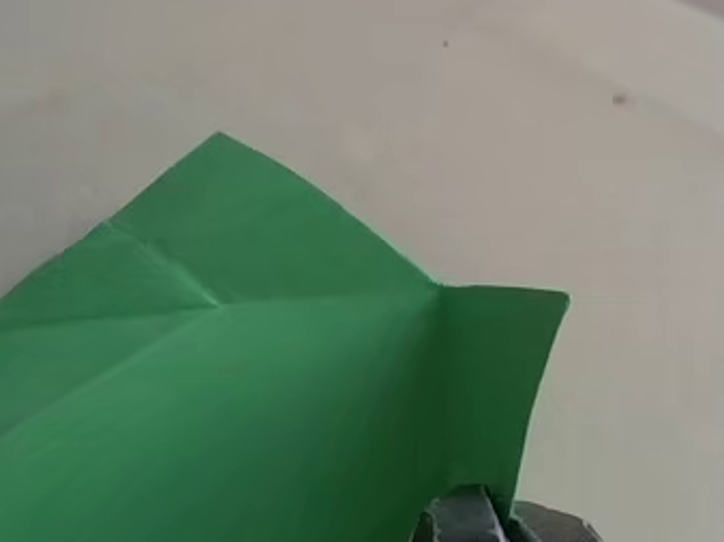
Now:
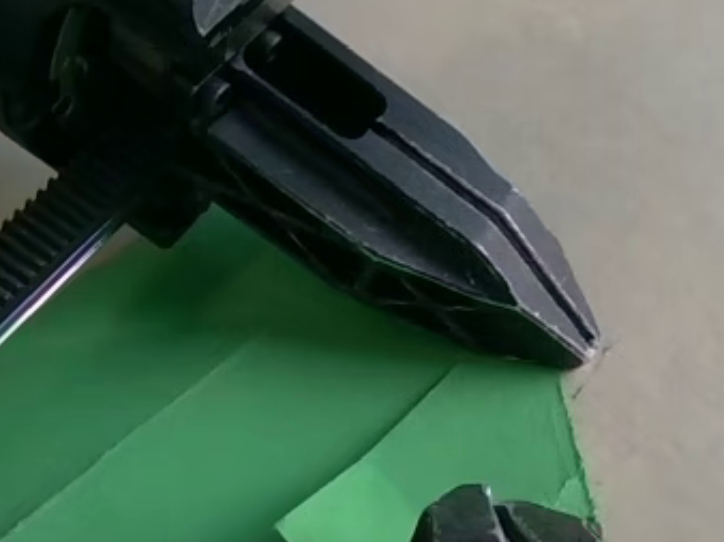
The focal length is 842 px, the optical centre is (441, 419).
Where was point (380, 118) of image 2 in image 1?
moved
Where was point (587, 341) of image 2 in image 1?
moved
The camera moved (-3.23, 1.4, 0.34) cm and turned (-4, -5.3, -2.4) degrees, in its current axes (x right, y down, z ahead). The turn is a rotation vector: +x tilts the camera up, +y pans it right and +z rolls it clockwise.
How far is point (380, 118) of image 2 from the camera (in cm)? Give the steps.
Match in image 1: it moved, so can't triangulate
Depth ≈ 13.3 cm
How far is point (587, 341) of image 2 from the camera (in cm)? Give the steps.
Match in image 1: it moved, so can't triangulate
Depth ≈ 14.5 cm
